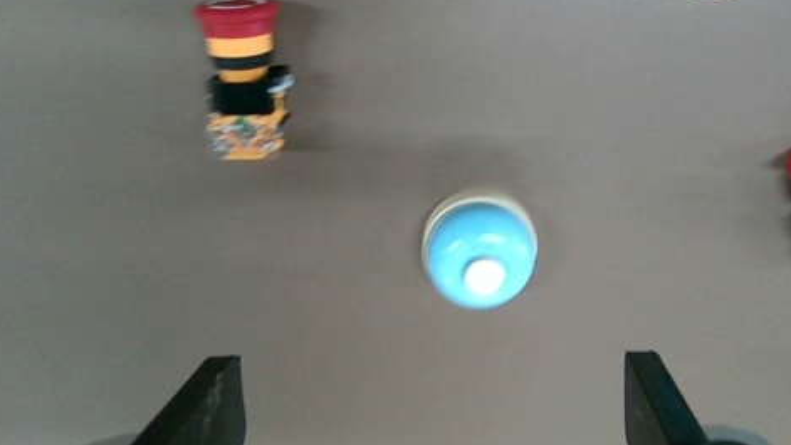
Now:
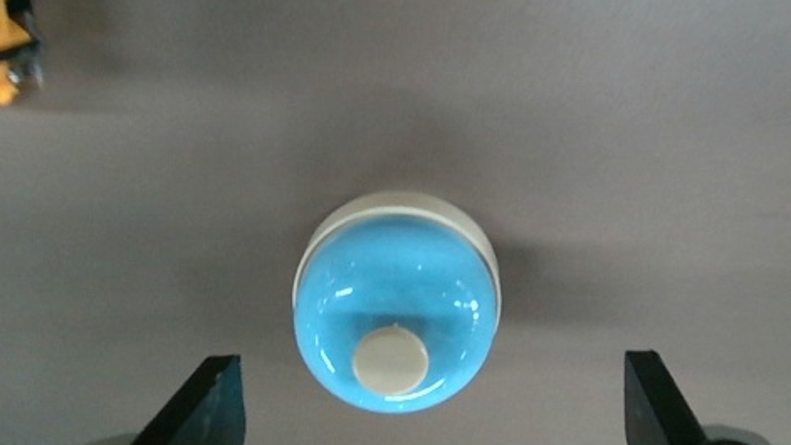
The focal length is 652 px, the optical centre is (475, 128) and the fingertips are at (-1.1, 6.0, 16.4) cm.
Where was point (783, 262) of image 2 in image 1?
[691, 223]
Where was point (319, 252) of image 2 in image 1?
[442, 222]
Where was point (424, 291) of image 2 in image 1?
[498, 241]
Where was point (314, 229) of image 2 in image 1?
[432, 211]
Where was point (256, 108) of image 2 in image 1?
[402, 146]
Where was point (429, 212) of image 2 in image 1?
[497, 200]
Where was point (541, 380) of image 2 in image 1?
[556, 294]
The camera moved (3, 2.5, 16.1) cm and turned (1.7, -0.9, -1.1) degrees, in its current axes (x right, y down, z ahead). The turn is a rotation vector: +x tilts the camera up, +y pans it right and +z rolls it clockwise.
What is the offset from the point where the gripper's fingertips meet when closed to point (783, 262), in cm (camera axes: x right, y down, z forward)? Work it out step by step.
Match in image 1: (691, 223)
Lens distortion: small
Without the rotation = (691, 223) rotated by (-1.7, 0.9, 1.1) degrees = (701, 248)
Shift in x = 701 - 783 = -82 px
Pixels from centre = 701 - 475 = 226 px
Depth = (focal length × move right - pixels from centre × move ahead) / shift = (652 × 3 - 226 × 16.1) / (-82) = (1956 - 3638.6) / (-82) = -1682.6 / (-82) = 20.5 cm
Right of the camera = (x - centre x) × depth / focal length = (783 - 475) × 20.5 / 652 = 9.7 cm
Down from the camera = (y - centre y) × depth / focal length = (262 - 128) × 20.5 / 652 = 4.2 cm
From the fingertips = (right, down, depth) - fingertips = (9.7, 4.2, 20.5) - (-1.1, 6.0, 16.4) = (10.8, -1.8, 4.1) cm
Between the fingers? no
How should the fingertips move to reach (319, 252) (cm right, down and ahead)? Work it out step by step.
Match in image 1: (442, 222)
Lens distortion: small
Without the rotation = (442, 222) rotated by (-1.7, 0.9, 1.1) degrees = (450, 241)
Shift in x = 450 - 319 = 131 px
Pixels from centre = 450 - 475 = -25 px
Depth = (focal length × move right - pixels from centre × move ahead) / shift = (652 × 3 - (-25) × 16.1) / 131 = (1956 - (-402.5)) / 131 = 2358.5 / 131 = 18.0 cm
Right of the camera = (x - centre x) × depth / focal length = (319 - 475) × 18.0 / 652 = -4.3 cm
Down from the camera = (y - centre y) × depth / focal length = (252 - 128) × 18.0 / 652 = 3.4 cm
From the fingertips = (right, down, depth) - fingertips = (-4.3, 3.4, 18.0) - (-1.1, 6.0, 16.4) = (-3.2, -2.6, 1.6) cm
Between the fingers? no
